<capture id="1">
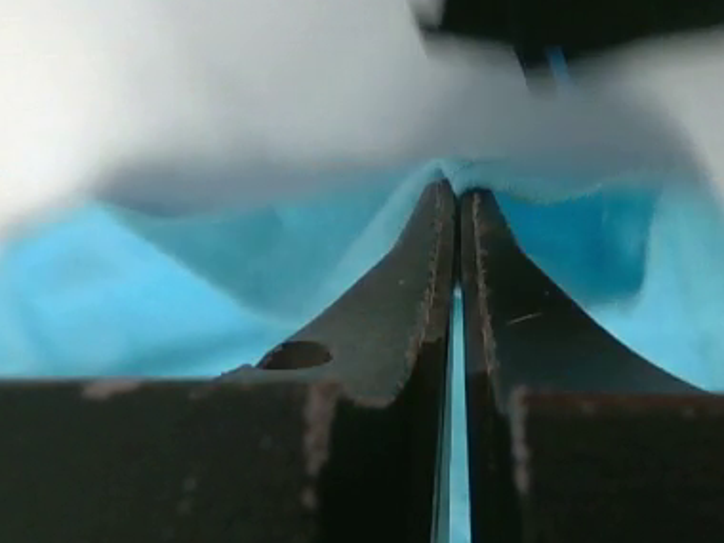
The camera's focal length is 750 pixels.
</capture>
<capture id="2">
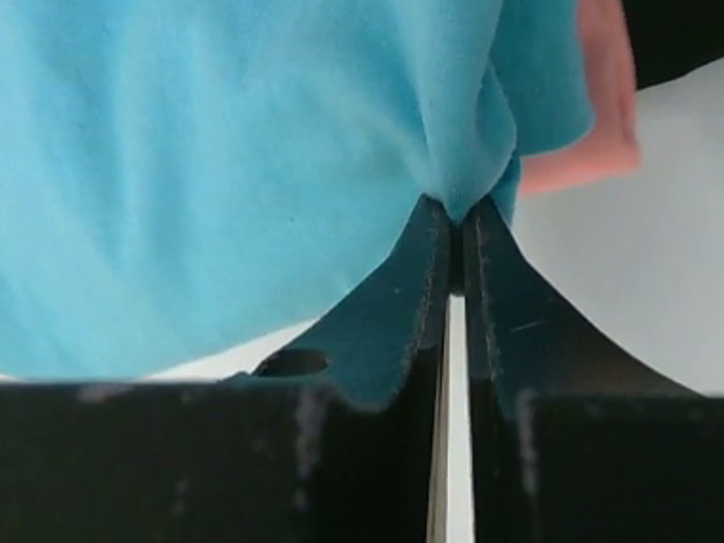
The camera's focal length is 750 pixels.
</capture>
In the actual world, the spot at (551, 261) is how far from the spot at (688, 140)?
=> 69 mm
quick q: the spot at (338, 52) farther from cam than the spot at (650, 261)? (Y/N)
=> N
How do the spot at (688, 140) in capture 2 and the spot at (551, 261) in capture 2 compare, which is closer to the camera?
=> the spot at (688, 140) in capture 2
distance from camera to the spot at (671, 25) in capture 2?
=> 228 mm
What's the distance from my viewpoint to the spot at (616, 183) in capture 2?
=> 258 mm
